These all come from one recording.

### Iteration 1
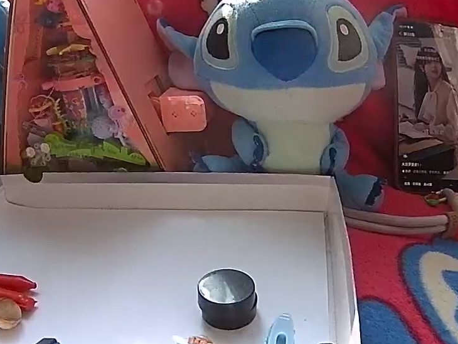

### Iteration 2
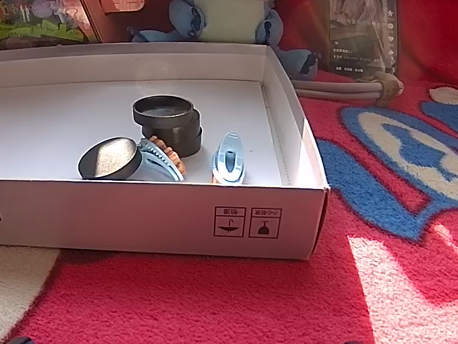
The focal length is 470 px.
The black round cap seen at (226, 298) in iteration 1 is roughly 0.034 metres across.
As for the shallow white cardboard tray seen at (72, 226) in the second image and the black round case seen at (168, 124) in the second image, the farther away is the black round case.
